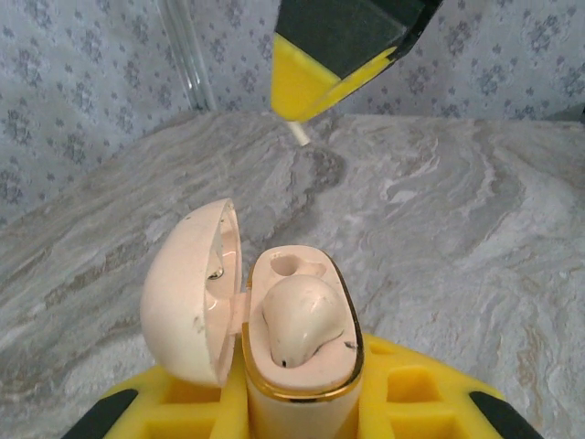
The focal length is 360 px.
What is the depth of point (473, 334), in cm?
26.8
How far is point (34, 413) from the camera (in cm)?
26.6
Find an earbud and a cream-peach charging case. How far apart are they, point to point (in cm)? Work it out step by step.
Earbud: at (303, 310), depth ~ 6.1 cm
Cream-peach charging case: at (196, 311), depth ~ 5.3 cm
Difference in the image plane ~ 1.6 cm
Depth difference = 6.1 - 5.3 = 0.8 cm
Straight-line distance = sqrt(difference in the image plane**2 + depth difference**2) = sqrt(1.6**2 + 0.8**2) = 1.8 cm
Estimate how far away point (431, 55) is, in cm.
59.2
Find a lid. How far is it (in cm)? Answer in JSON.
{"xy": [194, 278], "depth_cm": 5.8}
